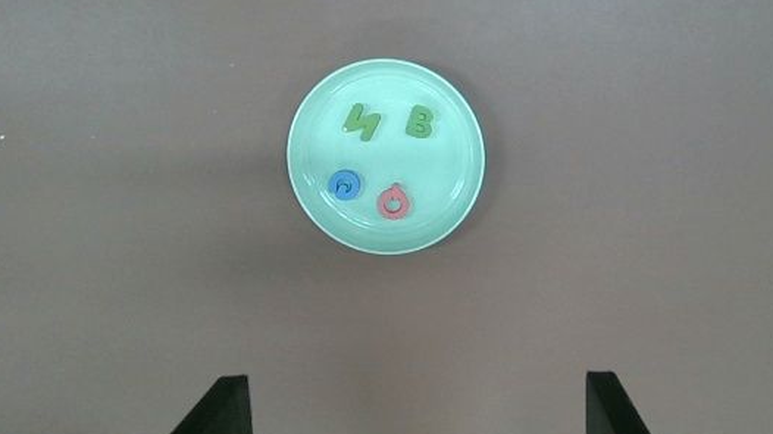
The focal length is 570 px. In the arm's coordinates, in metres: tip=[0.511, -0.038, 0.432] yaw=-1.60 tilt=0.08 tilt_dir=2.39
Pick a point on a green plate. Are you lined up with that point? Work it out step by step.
Green plate: at (446, 175)
Going straight down, the gripper lands at: (463, 160)
Error right in the picture ~ -0.019 m
Error up in the picture ~ -0.016 m
Picture right, in the arm's axes = (cos(yaw), sin(yaw)) = (cos(-1.60), sin(-1.60)) = (-0.029, -1.000)
Picture up, in the arm's axes = (-sin(yaw), cos(yaw)) = (1.000, -0.029)
Move = error right * picture right + error up * picture up = -0.019 * (-0.029, -1.000) + (-0.016) * (1.000, -0.029) = (-0.015, 0.019) m
New position = tip + move = (0.511, -0.038) + (-0.015, 0.019) = (0.496, -0.019) m
Length of the move = sqrt((-0.015)**2 + 0.019**2) = 0.024 m
Lined up (within 0.02 m)? 0.024 >= 0.02, so no
